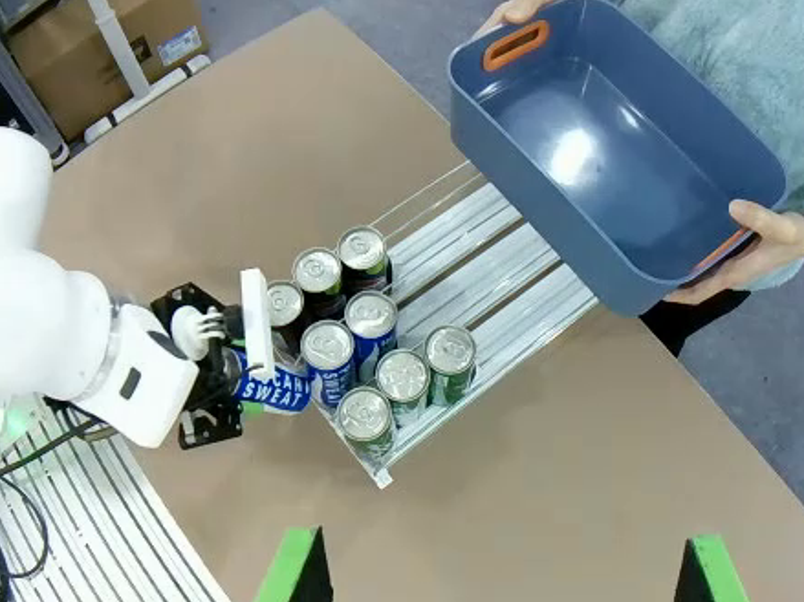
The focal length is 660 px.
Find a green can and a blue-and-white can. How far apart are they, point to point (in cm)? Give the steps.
Green can: pixel (361, 416), depth: about 60.7 cm
Blue-and-white can: pixel (325, 348), depth: about 62.1 cm
Offset in the image plane: about 7.4 cm
Depth offset = 62.1 - 60.7 = 1.4 cm
Straight-line distance = sqrt(offset in the image plane^2 + depth offset^2) = sqrt(7.4^2 + 1.4^2) = 7.5 cm
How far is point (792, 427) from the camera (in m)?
1.754
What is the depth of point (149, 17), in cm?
163.1
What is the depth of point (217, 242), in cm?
80.0
